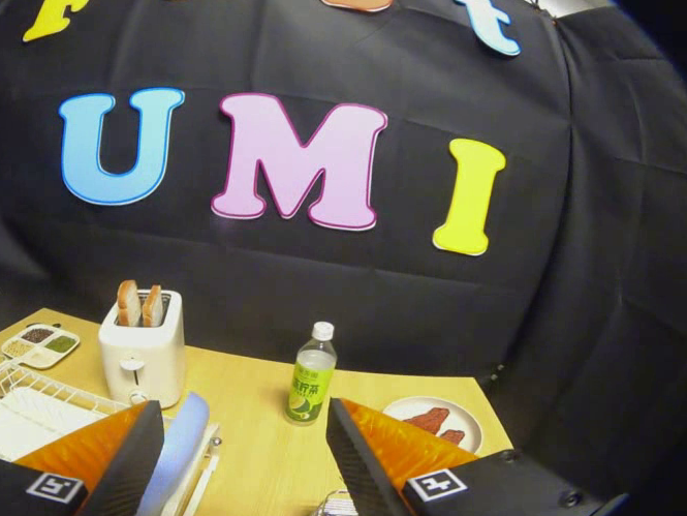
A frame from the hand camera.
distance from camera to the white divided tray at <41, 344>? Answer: 47.0 cm
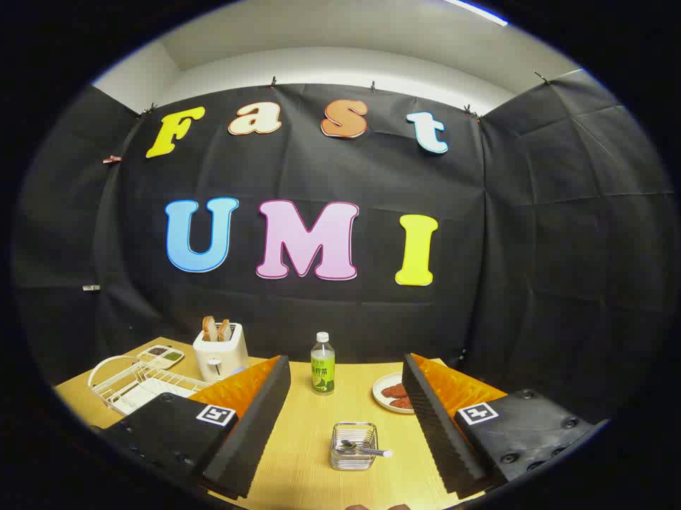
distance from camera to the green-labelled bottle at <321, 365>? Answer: 48.9 cm
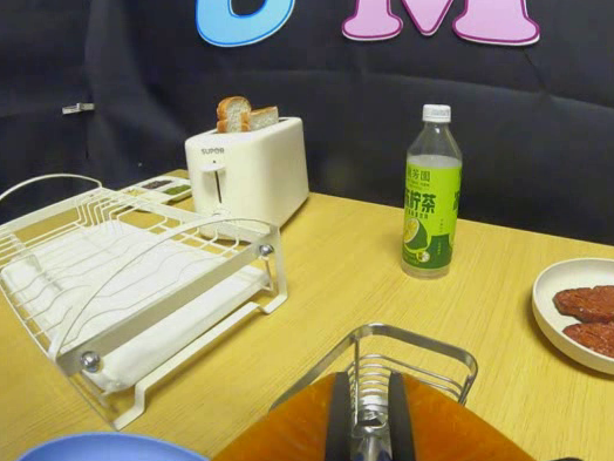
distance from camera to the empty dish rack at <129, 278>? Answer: 44.3 cm
